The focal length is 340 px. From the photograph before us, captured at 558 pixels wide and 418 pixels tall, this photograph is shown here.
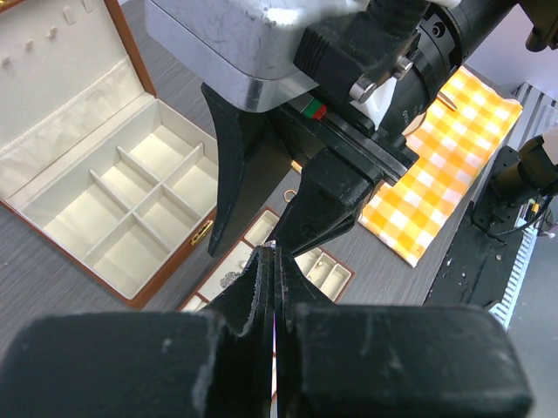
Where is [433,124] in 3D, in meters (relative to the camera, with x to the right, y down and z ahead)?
(0.287, -0.162, 0.636)

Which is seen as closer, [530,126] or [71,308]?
[71,308]

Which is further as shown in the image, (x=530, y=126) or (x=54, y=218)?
(x=530, y=126)

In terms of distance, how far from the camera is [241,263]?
44.4cm

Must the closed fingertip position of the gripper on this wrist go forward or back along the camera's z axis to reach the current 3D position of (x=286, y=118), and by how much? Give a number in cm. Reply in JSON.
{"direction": "back", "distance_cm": 1.9}

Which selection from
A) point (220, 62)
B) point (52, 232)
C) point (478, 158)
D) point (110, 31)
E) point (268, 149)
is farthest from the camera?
point (478, 158)

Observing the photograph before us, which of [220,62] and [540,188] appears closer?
[220,62]

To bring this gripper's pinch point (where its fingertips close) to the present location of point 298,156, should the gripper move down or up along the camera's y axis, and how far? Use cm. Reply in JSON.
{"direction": "up", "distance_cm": 4.6}

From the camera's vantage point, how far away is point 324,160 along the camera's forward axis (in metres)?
0.120

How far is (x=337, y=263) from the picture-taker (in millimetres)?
475

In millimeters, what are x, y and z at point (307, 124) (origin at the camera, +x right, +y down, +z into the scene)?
(10, -31, 122)

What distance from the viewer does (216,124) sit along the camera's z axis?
0.150m

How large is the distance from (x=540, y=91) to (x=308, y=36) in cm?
91.1

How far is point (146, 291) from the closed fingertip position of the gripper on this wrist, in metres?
0.290

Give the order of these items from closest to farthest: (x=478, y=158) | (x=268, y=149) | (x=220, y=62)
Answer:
(x=220, y=62), (x=268, y=149), (x=478, y=158)

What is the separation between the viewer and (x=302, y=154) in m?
0.163

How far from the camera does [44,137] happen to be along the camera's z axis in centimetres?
38.5

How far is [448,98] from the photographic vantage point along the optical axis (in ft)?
2.188

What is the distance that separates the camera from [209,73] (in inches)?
3.13

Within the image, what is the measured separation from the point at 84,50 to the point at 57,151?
121 mm

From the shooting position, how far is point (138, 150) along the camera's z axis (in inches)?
19.63

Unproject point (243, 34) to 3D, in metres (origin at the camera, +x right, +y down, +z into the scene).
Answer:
(-0.007, -0.035, 0.067)

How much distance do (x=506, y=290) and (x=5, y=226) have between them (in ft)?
2.354

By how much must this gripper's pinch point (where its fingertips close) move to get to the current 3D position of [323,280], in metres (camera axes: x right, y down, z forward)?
(0.064, 0.079, 0.324)

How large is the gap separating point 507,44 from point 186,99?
2.184ft

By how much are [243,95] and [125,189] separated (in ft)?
1.464

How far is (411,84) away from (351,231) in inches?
15.27
